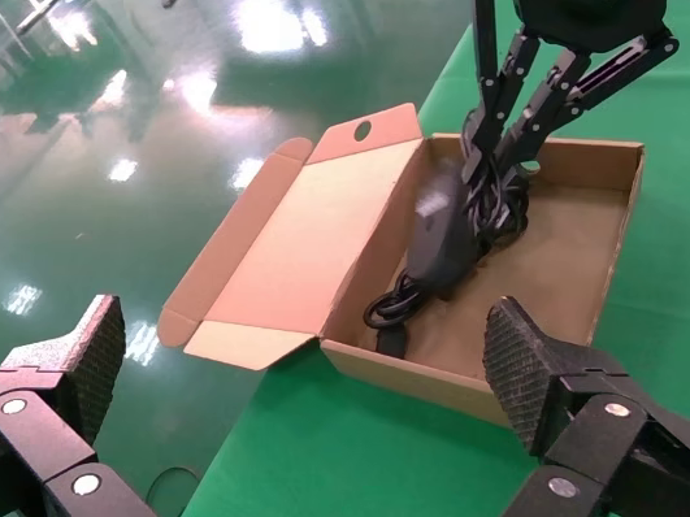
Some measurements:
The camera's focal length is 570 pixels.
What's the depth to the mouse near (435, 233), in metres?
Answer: Approximately 0.475 m
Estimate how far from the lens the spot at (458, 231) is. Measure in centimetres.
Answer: Approximately 46.7 cm
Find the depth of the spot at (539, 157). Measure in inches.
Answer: Approximately 20.6 in
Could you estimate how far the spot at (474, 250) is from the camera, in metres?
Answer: Approximately 0.478 m
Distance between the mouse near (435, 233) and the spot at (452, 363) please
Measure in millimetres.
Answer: Approximately 105 mm
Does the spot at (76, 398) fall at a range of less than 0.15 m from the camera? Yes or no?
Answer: Yes
